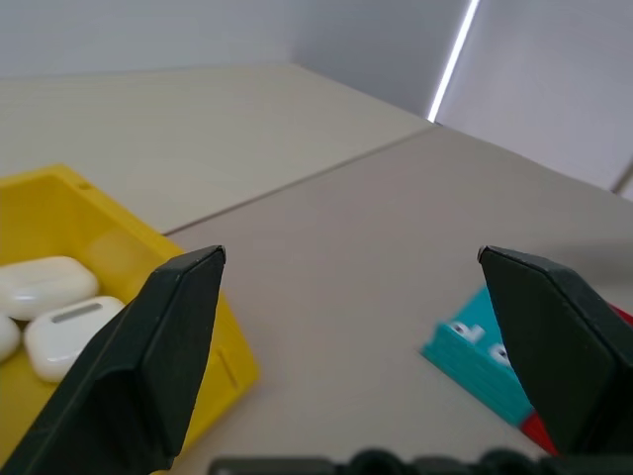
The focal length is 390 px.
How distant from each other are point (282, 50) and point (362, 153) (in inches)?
16.32

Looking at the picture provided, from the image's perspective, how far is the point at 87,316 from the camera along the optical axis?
0.688 ft

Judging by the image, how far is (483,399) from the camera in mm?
241

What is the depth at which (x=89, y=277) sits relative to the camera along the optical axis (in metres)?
0.224

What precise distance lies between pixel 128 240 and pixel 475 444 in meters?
0.222

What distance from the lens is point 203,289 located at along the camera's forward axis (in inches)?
3.35

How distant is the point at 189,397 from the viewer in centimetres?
7.5

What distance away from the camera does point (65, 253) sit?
243 millimetres

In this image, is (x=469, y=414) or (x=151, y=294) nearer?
(x=151, y=294)

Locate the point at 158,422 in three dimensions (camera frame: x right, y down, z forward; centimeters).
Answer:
(-2.6, 3.1, 6.4)

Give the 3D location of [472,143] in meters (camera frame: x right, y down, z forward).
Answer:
(0.267, -0.165, 0.666)

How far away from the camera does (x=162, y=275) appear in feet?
0.253

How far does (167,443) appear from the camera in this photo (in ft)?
0.217

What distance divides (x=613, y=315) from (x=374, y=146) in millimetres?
509

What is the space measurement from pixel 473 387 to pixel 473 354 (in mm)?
23

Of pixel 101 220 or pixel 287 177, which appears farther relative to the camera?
pixel 287 177

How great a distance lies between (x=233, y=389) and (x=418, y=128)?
1.965 feet

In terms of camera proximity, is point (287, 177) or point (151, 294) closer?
point (151, 294)

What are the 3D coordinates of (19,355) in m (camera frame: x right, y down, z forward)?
(-0.159, 0.062, 0.205)

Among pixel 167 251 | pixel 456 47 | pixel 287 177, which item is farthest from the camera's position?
pixel 456 47

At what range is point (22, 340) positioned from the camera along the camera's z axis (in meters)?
0.211

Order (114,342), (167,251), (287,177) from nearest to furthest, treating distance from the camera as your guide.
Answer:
(114,342) < (167,251) < (287,177)
